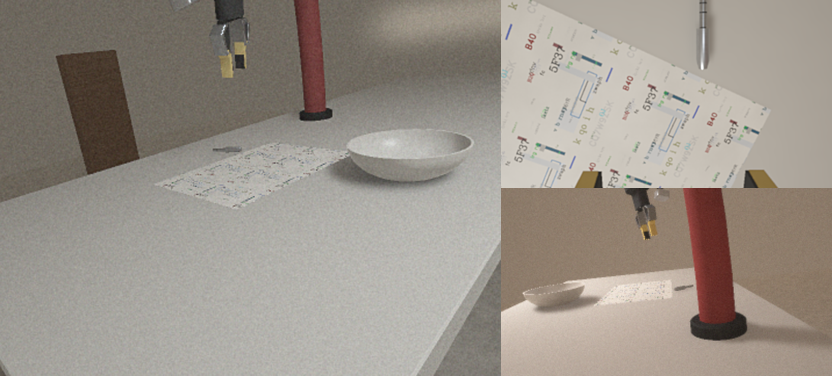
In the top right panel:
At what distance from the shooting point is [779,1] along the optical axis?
0.287m

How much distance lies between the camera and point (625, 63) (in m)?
0.269

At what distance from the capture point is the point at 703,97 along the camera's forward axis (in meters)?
0.288

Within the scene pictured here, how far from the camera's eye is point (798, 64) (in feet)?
0.988

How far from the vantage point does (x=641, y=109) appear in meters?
0.278

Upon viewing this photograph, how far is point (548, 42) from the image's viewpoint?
0.833ft

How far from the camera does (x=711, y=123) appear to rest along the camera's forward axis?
29.4 cm

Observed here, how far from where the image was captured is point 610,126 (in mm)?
276
